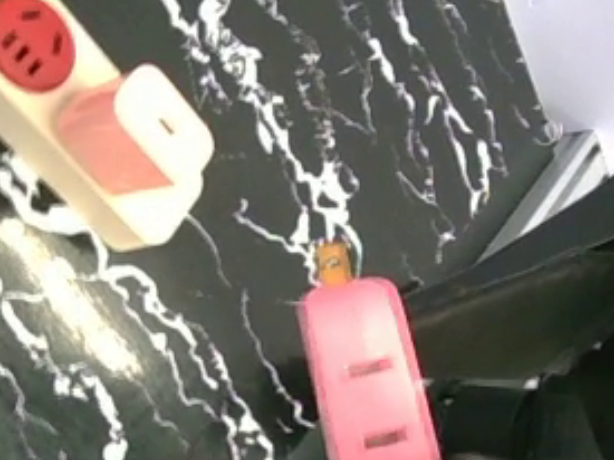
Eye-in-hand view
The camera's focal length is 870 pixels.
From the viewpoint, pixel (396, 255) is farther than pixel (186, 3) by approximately 99 mm.
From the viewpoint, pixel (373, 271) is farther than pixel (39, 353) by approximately 160 mm.
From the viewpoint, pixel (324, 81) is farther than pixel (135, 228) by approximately 135 mm.
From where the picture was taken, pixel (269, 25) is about 478 mm away.
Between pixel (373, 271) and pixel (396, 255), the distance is 23 mm.
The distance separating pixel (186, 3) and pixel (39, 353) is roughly 184 mm.
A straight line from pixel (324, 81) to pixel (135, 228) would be 178 mm long.
